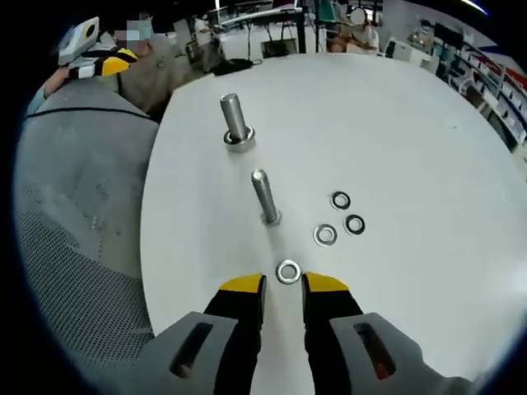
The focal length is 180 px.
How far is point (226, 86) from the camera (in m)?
0.324
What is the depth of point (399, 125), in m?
0.205
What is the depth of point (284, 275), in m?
0.125
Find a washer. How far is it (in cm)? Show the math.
Position in the image: (288, 263)
Edges: (279, 281), (297, 263)
Size in pixels = √((297 - 279)² + (281 - 263)²) = 25 px
Actual size ≈ 1.9 cm
Depth = focal length × actual size / size in pixels = 180 × 1.9 / 25 = 13.7 cm
